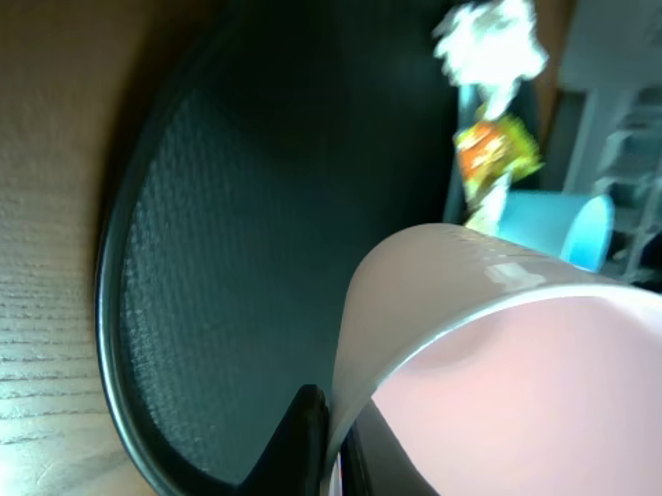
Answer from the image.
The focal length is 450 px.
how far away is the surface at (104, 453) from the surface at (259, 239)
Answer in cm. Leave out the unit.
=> 12.4
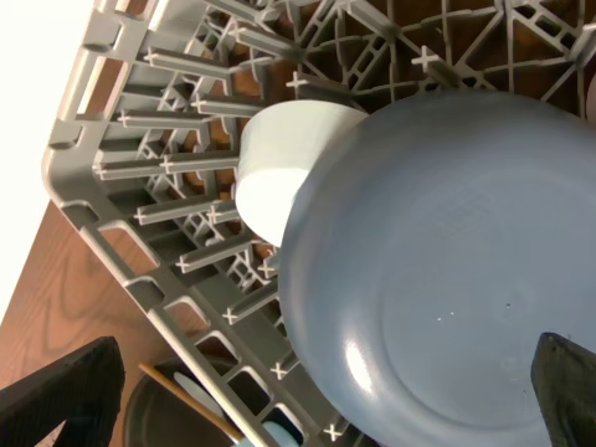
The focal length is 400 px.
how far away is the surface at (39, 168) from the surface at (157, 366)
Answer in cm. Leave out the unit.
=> 27.2
